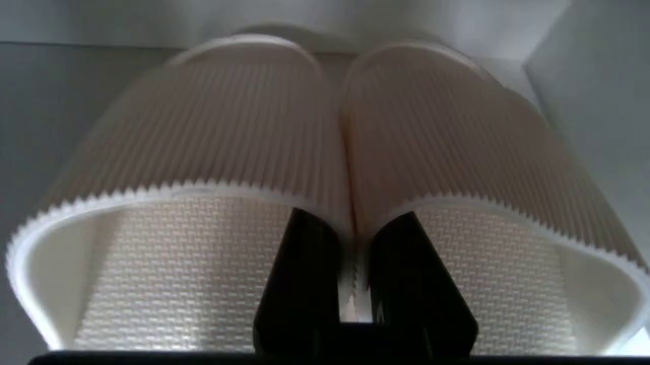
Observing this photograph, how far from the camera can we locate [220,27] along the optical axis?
0.225 metres

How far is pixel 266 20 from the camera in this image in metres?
0.224
